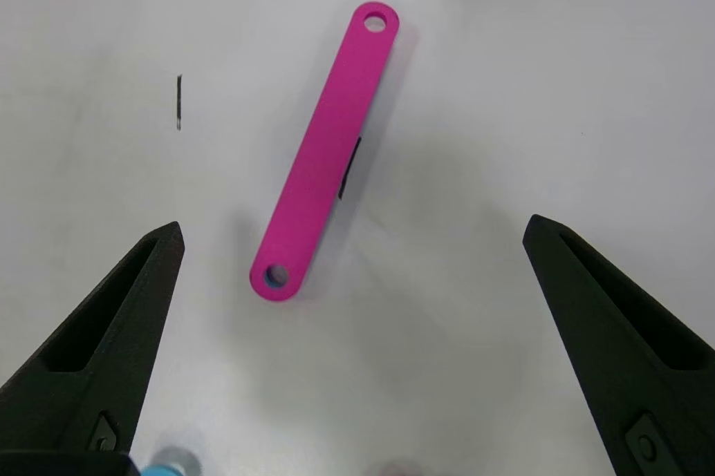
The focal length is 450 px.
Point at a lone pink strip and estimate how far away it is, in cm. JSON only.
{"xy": [322, 155], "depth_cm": 17.3}
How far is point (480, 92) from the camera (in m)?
0.19
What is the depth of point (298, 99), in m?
0.19
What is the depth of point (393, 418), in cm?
16.9
